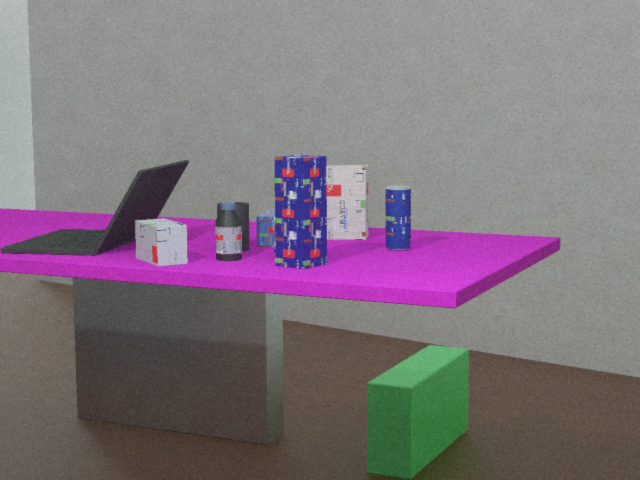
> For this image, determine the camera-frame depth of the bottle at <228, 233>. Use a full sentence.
The camera is separated from the bottle at <228, 233> by 2.34 meters.
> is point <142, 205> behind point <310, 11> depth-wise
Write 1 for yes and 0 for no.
0
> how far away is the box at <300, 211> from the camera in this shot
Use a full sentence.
Along the camera's viewing axis, the box at <300, 211> is 2.23 meters out.
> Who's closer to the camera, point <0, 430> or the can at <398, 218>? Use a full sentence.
Between the can at <398, 218> and point <0, 430>, the nearer to the camera turns out to be the can at <398, 218>.
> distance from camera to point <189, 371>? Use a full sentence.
Seen from the camera, point <189, 371> lies at a depth of 4.25 meters.
